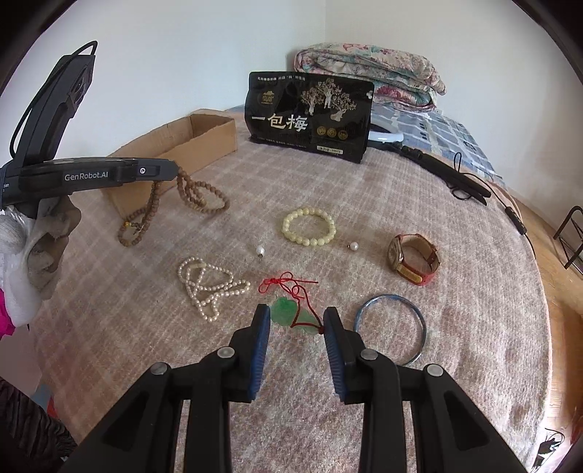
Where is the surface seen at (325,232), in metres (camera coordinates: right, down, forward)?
(0.035, -0.022, 0.246)

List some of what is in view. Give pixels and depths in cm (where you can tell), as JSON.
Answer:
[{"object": "blue bangle", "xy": [392, 329]}, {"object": "black bag", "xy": [310, 116], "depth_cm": 34.1}, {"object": "cream bracelet", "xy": [309, 226]}, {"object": "green pendant", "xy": [292, 316], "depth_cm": 18.0}, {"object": "blanket", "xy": [364, 204], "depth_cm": 27.9}]

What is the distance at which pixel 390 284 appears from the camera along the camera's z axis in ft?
0.655

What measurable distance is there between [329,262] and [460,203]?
285 mm

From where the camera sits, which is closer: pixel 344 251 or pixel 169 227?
pixel 344 251

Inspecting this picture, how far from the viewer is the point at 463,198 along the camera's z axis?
31.0 centimetres

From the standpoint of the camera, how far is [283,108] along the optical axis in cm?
34.6

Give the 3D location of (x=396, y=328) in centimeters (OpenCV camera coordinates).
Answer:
(8.8, 6.5, 17.1)

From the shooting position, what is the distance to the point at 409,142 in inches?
20.13

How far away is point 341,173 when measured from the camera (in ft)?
1.082

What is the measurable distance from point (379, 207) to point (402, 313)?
0.492 feet

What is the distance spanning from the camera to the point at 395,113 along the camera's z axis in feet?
2.462

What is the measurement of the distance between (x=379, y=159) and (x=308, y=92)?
179mm

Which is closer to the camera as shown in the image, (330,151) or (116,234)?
(116,234)

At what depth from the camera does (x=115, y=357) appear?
0.466 feet

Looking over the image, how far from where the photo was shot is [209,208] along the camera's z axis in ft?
0.888

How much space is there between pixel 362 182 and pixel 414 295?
0.195 m

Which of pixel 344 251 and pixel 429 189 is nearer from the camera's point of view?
pixel 344 251
